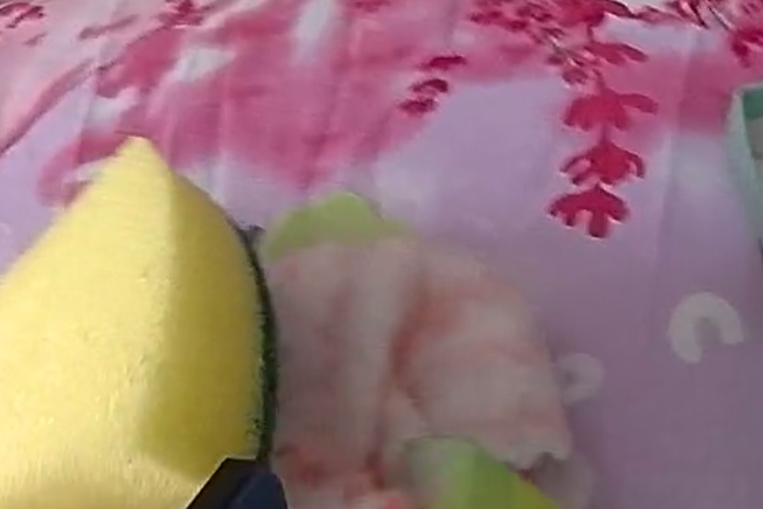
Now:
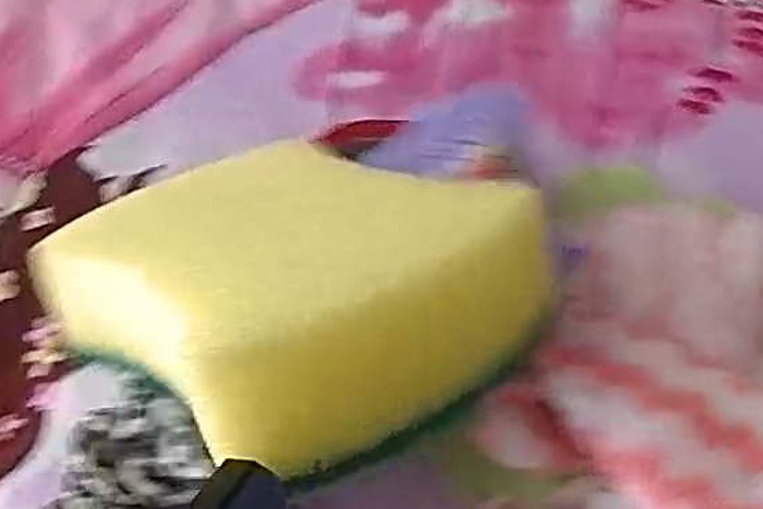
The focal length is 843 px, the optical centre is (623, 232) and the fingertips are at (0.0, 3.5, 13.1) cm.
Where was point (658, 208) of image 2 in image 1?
[321, 252]
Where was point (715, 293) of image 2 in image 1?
[349, 348]
